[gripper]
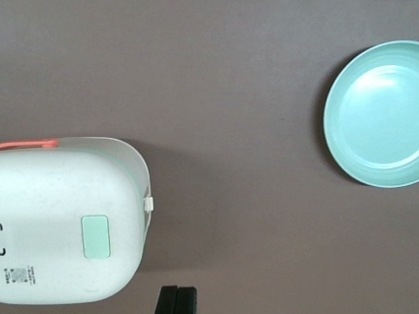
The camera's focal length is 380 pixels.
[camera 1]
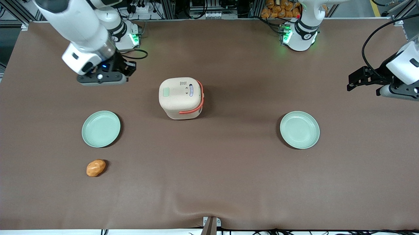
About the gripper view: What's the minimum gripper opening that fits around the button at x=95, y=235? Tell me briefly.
Approximately 2.6 cm.

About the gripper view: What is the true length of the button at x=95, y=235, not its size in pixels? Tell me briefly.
Approximately 4.4 cm.

